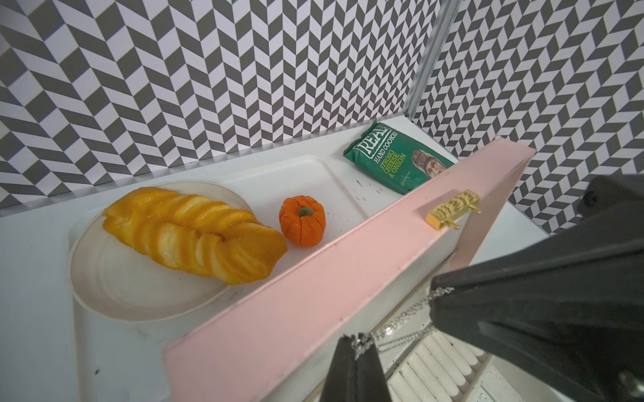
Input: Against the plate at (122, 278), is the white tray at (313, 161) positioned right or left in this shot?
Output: Right
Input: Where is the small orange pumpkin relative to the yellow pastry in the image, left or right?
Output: Right
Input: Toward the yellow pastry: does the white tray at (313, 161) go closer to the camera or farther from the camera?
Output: Closer
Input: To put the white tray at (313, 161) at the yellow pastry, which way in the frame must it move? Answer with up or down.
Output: Down
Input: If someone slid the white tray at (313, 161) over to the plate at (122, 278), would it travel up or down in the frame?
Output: Down
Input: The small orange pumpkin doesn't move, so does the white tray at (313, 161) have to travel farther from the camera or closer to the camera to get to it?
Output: Closer
